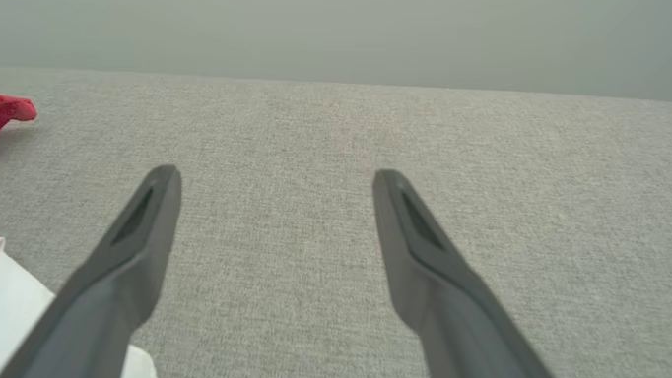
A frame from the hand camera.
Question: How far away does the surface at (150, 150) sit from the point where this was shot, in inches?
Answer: approximately 11.1 inches

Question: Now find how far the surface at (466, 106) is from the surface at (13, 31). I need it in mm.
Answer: approximately 611 millimetres

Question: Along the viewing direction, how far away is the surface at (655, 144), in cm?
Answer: approximately 34.4 centimetres

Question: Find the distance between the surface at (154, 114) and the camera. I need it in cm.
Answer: approximately 31.8 centimetres

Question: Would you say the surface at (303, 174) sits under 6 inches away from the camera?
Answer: no

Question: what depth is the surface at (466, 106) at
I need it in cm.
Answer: approximately 37.2 centimetres

